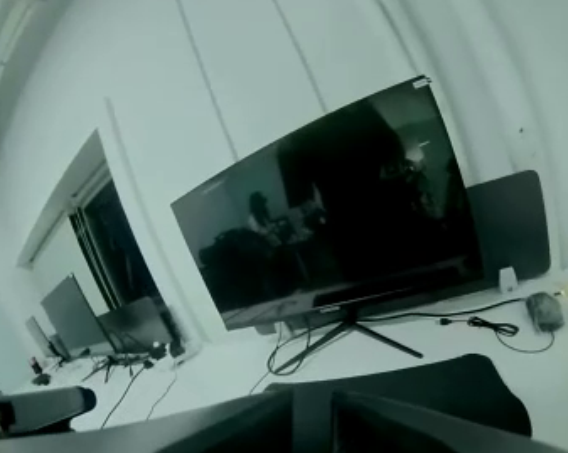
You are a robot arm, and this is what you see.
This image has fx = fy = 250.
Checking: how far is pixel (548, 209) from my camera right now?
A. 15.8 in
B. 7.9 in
A

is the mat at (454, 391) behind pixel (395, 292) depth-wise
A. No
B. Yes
A

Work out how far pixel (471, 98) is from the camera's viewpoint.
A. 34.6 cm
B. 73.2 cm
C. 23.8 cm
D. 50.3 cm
D

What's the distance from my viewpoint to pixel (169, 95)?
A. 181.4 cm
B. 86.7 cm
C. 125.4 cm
B

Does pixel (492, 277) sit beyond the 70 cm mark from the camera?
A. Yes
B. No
B

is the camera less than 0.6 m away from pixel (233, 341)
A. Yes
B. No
B

